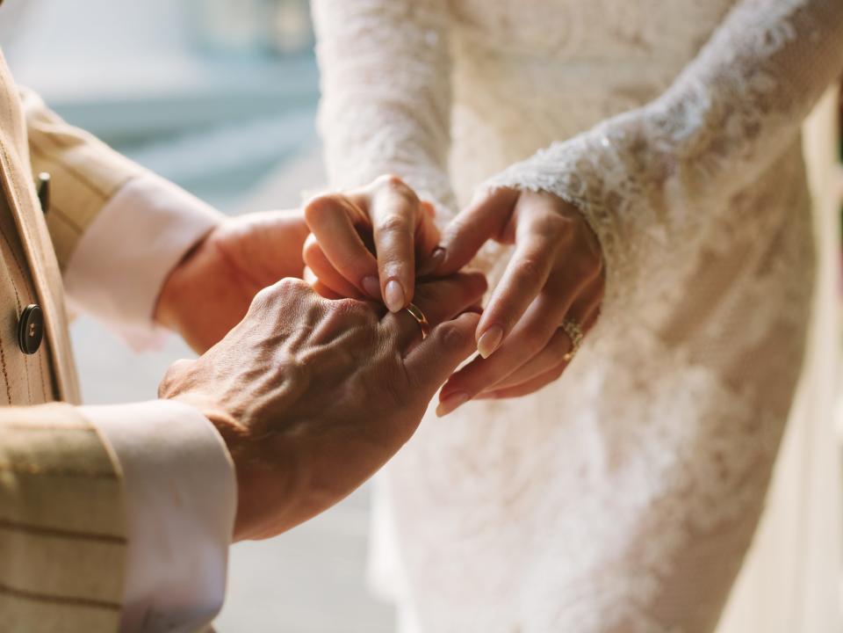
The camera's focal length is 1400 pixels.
what is distance of the white dress shirt cuff seen at (134, 254) to the camera
Roughly is fine.
Roughly 728 millimeters.
